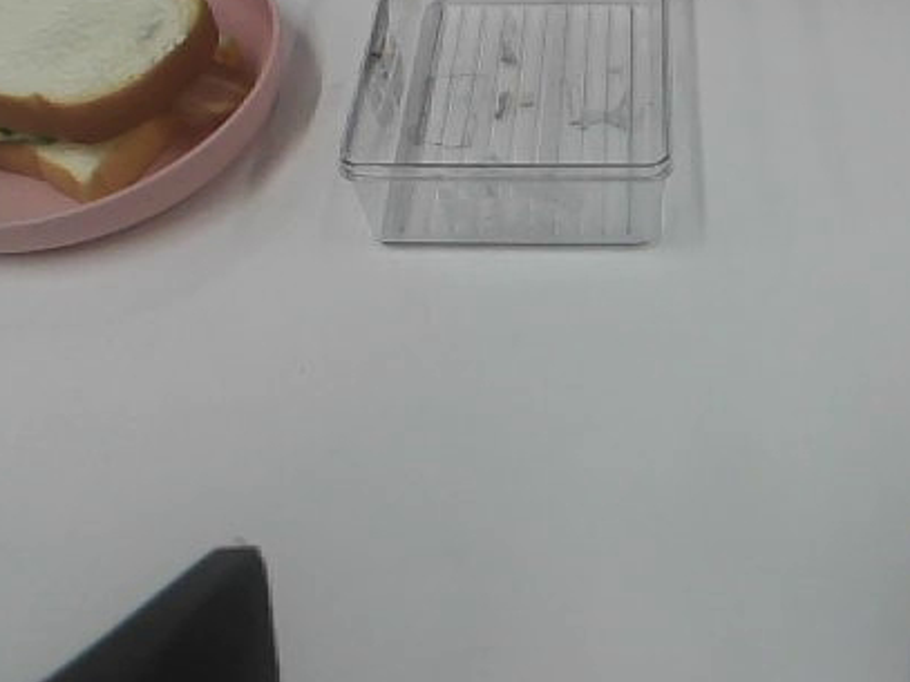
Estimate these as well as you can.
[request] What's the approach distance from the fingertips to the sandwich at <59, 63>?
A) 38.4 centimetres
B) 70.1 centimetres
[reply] A) 38.4 centimetres
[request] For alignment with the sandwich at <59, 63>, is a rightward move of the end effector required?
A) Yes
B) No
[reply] B) No
